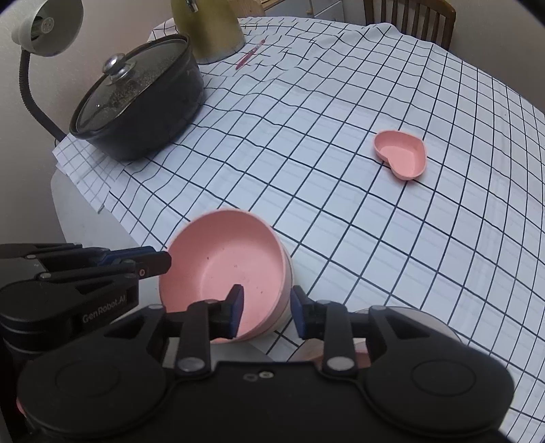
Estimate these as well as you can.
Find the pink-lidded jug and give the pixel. not in the image
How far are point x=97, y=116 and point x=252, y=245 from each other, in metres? 0.34 meters
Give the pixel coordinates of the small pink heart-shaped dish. x=402, y=155
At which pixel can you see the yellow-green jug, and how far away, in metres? x=207, y=24, 0.41 meters
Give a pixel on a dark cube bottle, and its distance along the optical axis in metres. not in frame
